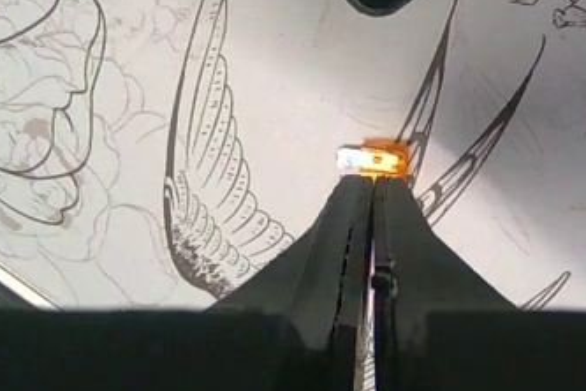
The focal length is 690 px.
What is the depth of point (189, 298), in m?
0.208
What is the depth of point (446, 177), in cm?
17.9
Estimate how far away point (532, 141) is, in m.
0.171
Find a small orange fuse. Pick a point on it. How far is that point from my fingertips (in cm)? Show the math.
Where the fingertips would meet: pixel (354, 191), depth: about 14.9 cm
Small orange fuse: pixel (379, 157), depth: about 17.9 cm
Forward = object depth - fingertip depth = 17.9 - 14.9 = 3.0 cm
Right of the fingertips: about 0.5 cm
Down from the fingertips: about -0.5 cm
Distance = sqrt(forward^2 + right^2 + down^2) = sqrt(3.0^2 + 0.5^2 + (-0.5)^2) = 3.1 cm
